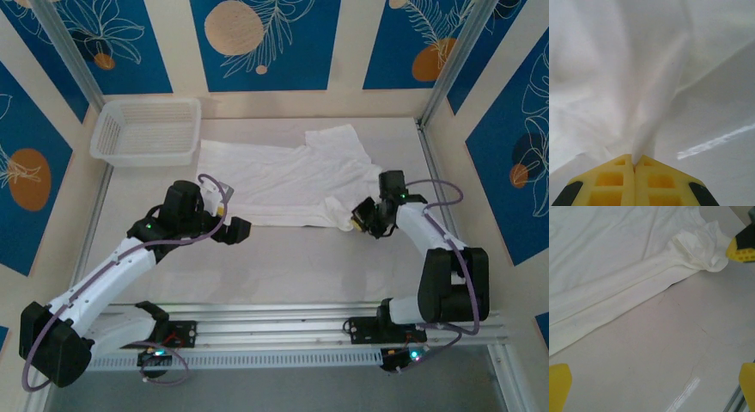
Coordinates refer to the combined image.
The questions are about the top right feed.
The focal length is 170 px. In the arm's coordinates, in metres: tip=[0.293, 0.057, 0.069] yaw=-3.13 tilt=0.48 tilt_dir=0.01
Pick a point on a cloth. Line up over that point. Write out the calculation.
Cloth: at (657, 111)
Spot straight below the gripper: (666, 117)
Offset right in the image ≈ -0.007 m
Offset up in the image ≈ 0.004 m
Image right, in the arm's axes = (cos(yaw), sin(yaw)) = (cos(-3.13), sin(-3.13)) = (-1.000, -0.012)
Image up, in the arm's axes = (-sin(yaw), cos(yaw)) = (0.012, -1.000)
Move = offset right × image right + offset up × image up = -0.007 × (-1.000, -0.012) + 0.004 × (0.012, -1.000) = (0.007, -0.004) m
Goal = tip + move = (0.293, 0.057) + (0.007, -0.004) = (0.300, 0.053) m
Length of the move = √(0.007² + (-0.004)²) = 0.008 m
Lined up already (within 0.02 m)? 0.008 < 0.02, so yes
